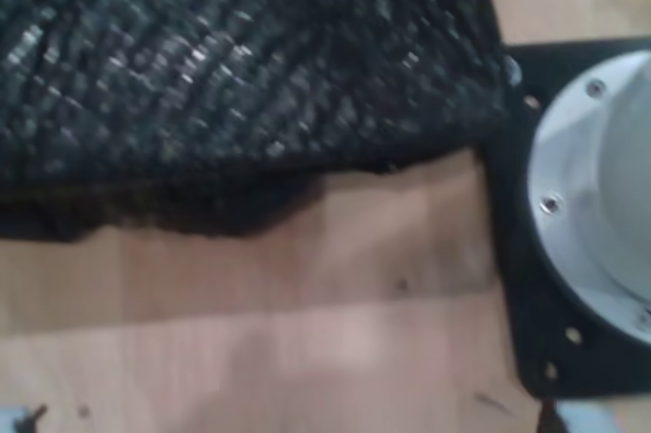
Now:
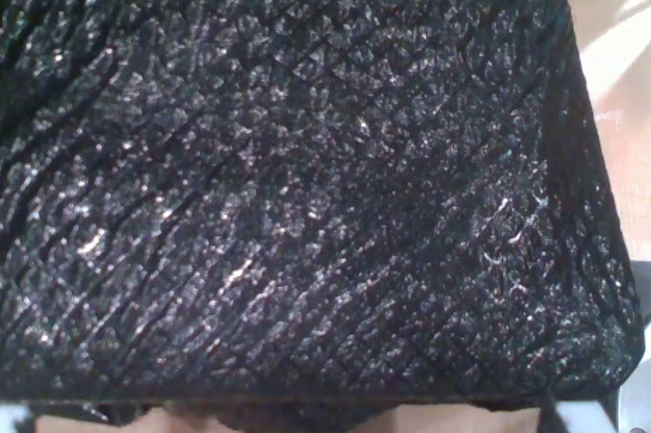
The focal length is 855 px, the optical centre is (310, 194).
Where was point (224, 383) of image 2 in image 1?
[115, 172]
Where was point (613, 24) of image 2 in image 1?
out of view
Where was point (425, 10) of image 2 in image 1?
out of view
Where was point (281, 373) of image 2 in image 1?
[165, 158]
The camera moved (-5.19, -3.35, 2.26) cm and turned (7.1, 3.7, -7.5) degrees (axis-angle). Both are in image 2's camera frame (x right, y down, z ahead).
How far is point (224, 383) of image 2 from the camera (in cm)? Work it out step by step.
Same point in image 1: (115, 172)
Lens distortion: small
Without the rotation = (115, 172) rotated by (-7.1, -3.7, 7.5) degrees = (53, 249)
Disparity in x = 53 - 224 = -171 px
Pixels from centre = 53 - 310 = -257 px
Depth = (focal length * move right - pixels from centre * move ahead) / disparity = (855 * (-5.19) - (-257) * 2.26) / (-171) = (-4437.45 - (-580.82)) / (-171) = -3856.63 / (-171) = 22.6 cm
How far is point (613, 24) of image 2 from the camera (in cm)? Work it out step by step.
Same point in image 1: out of view, so can't triangulate
Depth by eye ~ 41.0 cm
